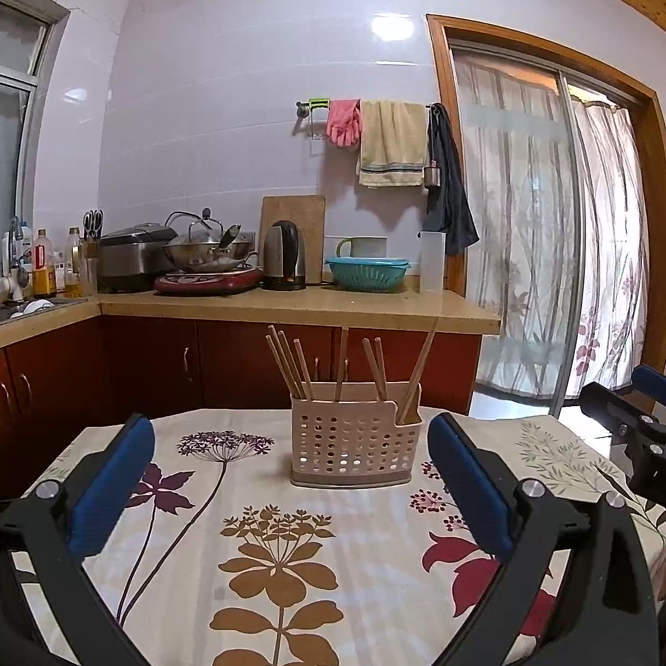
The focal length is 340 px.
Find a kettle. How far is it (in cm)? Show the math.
Position in the image: (285, 256)
Edges: (262, 255), (304, 255)
Size in pixels = 304 - 262 = 42 px
Real size ≈ 14.3 cm
Depth = focal length · real size / size in pixels = 340 · 14.3 / 42 = 115.8 cm
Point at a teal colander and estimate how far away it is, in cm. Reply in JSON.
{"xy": [368, 272], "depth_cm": 103.4}
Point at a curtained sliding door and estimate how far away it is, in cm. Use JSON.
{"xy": [556, 245], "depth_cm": 121.3}
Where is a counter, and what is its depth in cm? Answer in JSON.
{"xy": [293, 305], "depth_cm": 84.8}
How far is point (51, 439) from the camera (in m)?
0.713
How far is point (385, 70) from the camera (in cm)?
108.2
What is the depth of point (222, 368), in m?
0.887
